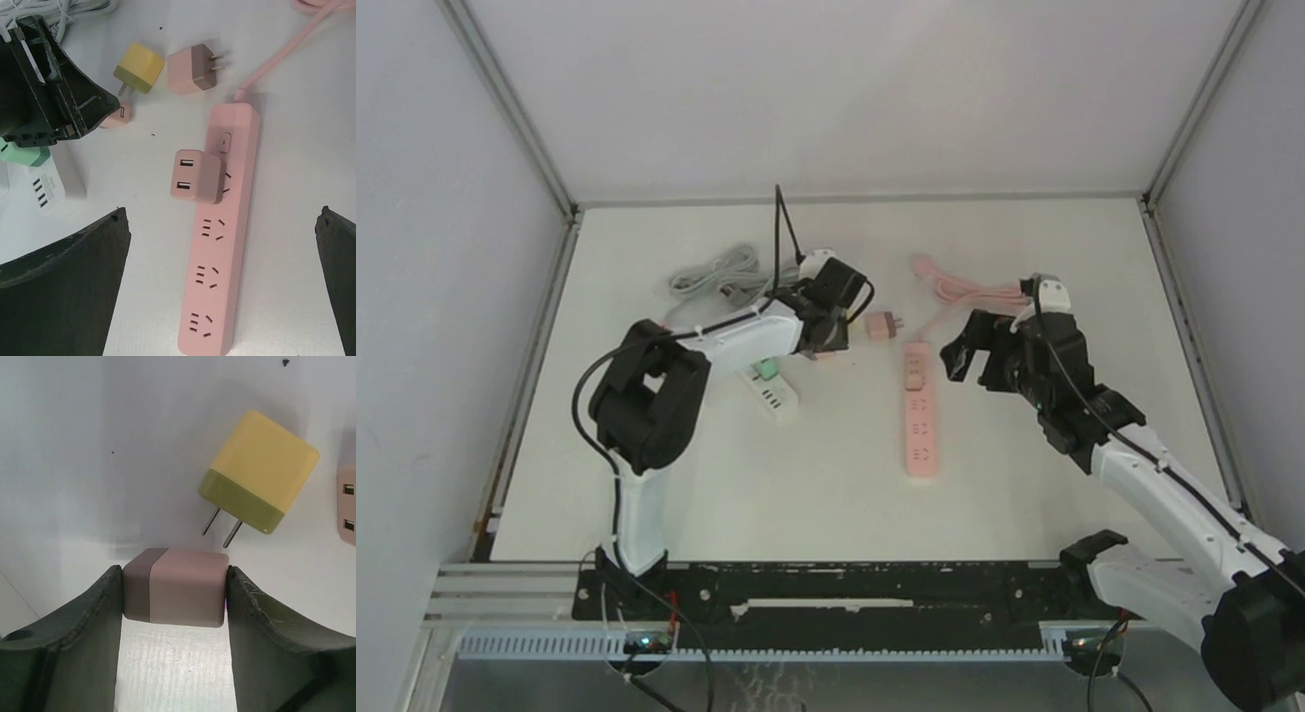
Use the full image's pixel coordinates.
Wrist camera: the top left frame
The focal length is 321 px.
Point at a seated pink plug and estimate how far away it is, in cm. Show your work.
Position in the image: (197, 176)
Opposite edges: (194, 201), (202, 151)
Size in pixels = √((202 - 194)² + (201 - 151)²) = 51 px
True size ≈ 3.9 cm
Depth = focal length × true size / size in pixels = 321 × 3.9 / 51 = 24.5 cm
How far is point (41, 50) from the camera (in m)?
0.25
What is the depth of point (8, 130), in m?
0.25
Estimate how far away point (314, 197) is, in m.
0.28
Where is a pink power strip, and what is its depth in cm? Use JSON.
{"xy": [217, 296], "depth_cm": 27.5}
